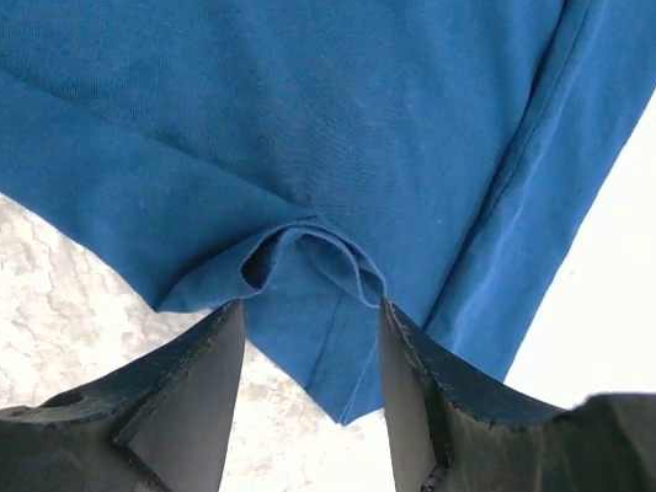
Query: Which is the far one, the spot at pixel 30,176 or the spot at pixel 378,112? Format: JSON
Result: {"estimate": "spot at pixel 378,112"}
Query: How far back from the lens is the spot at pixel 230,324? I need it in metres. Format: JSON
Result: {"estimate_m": 0.127}
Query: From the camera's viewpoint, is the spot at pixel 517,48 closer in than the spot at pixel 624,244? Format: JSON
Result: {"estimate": true}
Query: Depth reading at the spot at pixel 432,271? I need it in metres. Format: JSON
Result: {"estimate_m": 0.263}
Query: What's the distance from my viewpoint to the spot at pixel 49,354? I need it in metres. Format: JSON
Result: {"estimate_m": 0.206}
